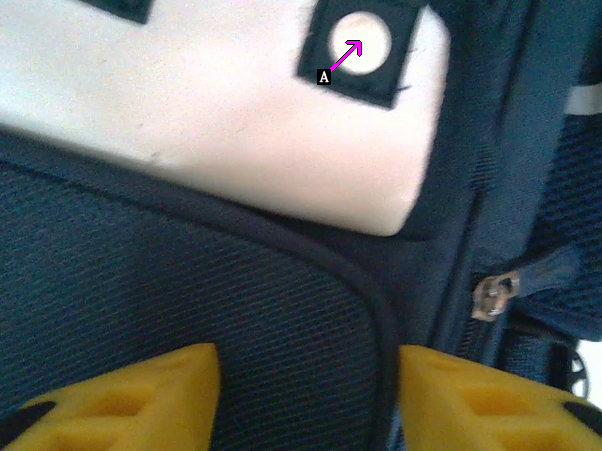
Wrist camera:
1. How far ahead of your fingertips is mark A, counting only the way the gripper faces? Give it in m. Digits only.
0.035
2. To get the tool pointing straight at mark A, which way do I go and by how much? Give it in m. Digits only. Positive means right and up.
+0.014, +0.073
